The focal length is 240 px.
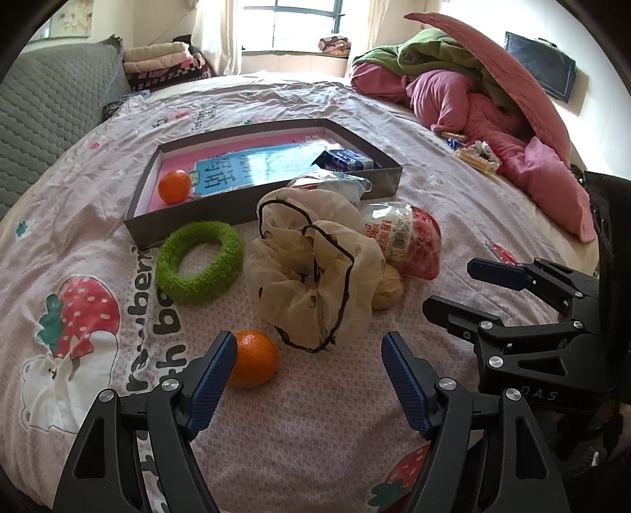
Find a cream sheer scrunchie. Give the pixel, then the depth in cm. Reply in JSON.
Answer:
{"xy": [316, 268], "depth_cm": 15.6}

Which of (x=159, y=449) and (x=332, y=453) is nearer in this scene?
(x=159, y=449)

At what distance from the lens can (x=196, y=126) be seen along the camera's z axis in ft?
1.398

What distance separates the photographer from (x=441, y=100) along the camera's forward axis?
50.6 cm

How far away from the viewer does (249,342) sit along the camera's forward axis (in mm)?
129

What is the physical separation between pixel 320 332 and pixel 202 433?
9.3 cm

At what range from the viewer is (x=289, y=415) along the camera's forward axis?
0.394 ft

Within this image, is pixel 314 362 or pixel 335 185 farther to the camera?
pixel 335 185

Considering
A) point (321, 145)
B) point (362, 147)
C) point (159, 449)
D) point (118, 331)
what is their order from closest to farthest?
point (159, 449)
point (118, 331)
point (362, 147)
point (321, 145)

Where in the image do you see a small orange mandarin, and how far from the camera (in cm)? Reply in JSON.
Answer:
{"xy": [252, 359], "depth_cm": 12.2}

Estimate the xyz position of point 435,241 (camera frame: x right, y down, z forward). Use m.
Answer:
(0.092, -0.022, 0.163)

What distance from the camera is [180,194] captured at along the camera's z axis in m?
0.229

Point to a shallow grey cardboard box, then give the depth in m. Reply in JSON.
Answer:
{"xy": [221, 209], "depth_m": 0.204}

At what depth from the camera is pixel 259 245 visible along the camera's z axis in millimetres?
159

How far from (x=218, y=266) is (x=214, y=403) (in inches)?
3.92

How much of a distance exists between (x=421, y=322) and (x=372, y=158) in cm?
23.6

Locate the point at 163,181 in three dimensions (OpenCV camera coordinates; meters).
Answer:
(-0.163, -0.098, 0.219)

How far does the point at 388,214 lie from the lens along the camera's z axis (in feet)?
0.552

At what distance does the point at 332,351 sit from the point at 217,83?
1441 millimetres

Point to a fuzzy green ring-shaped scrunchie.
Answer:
[199, 262]

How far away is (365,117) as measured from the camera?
52.6cm
